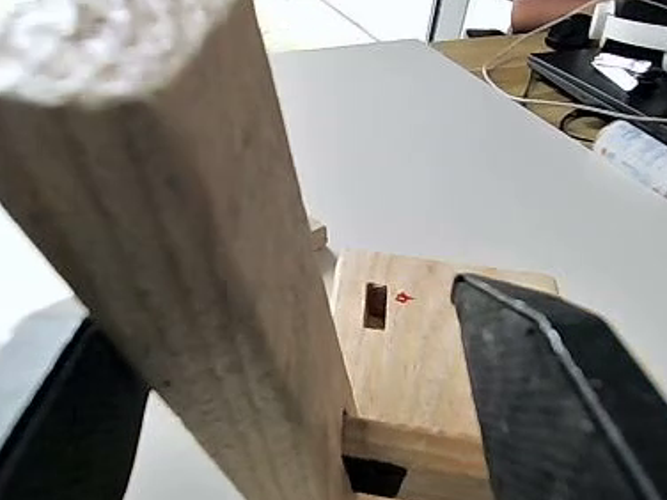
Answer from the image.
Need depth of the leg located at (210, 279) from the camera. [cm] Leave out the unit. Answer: 5.7
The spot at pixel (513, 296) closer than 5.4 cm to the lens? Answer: nope
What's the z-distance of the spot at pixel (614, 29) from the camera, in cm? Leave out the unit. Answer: 70.4
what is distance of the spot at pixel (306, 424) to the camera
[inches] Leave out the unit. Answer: 3.3
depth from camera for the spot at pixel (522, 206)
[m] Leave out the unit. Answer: 0.460
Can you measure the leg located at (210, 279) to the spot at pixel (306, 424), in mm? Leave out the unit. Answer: 37
